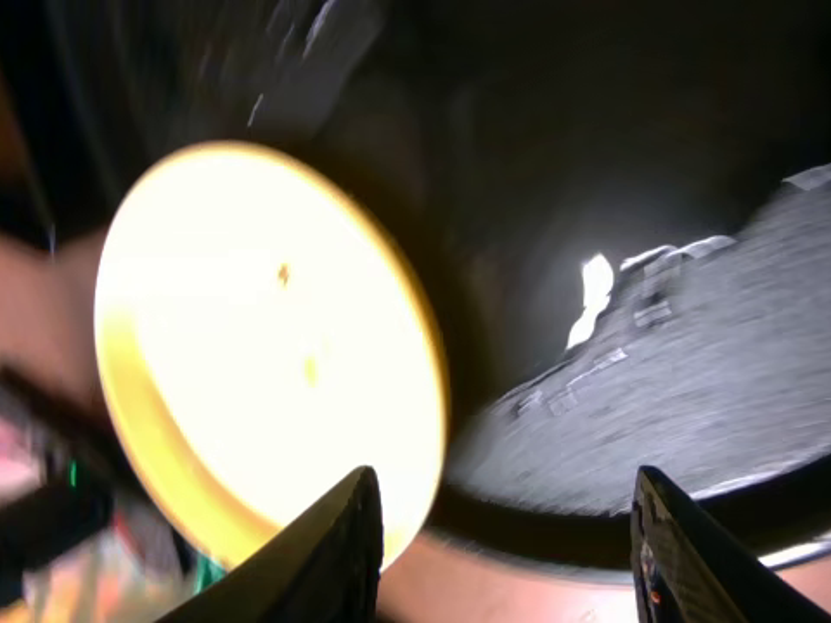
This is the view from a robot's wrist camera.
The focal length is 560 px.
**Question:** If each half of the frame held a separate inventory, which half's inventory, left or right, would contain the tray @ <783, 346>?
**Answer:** right

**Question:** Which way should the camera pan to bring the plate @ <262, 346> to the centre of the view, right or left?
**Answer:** left

